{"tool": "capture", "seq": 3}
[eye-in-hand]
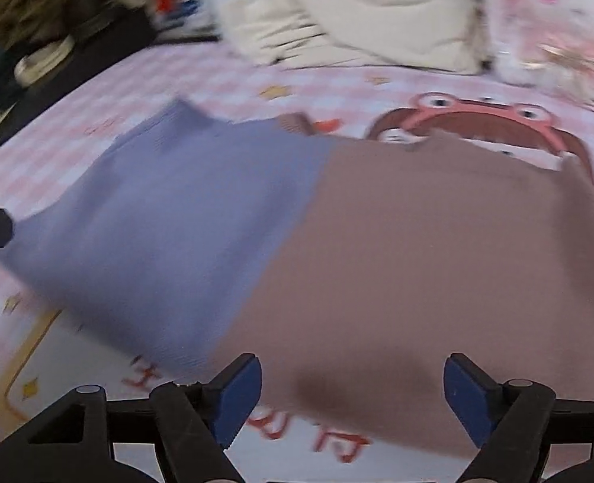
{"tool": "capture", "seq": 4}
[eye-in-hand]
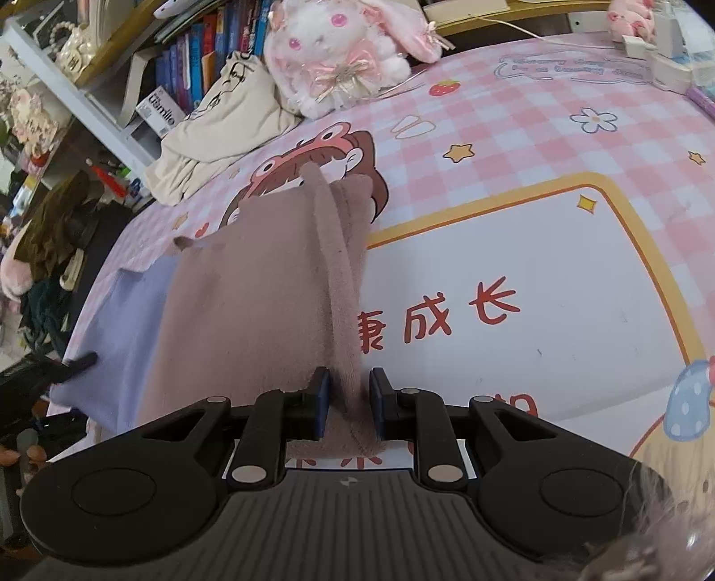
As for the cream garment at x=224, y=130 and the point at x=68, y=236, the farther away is the point at x=68, y=236.
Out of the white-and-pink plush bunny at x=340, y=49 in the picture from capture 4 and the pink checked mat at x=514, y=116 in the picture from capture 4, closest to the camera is the pink checked mat.
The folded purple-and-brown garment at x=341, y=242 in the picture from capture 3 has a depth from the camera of 255 millimeters.
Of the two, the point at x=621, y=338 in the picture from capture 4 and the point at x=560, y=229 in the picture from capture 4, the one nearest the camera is the point at x=621, y=338 in the picture from capture 4.
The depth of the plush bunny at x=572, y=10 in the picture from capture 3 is 325 millimeters.
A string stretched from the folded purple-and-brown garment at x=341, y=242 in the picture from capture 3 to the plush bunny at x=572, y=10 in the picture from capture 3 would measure 335 millimeters.
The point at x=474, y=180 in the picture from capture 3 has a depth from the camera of 278 millimeters.
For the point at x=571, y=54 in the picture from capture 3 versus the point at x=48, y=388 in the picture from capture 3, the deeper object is the point at x=571, y=54 in the picture from capture 3.
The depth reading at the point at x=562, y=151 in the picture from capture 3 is 320 millimeters.
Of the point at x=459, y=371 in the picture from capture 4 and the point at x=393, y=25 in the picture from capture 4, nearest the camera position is the point at x=459, y=371 in the picture from capture 4.
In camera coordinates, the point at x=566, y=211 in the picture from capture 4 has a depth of 163 millimeters.
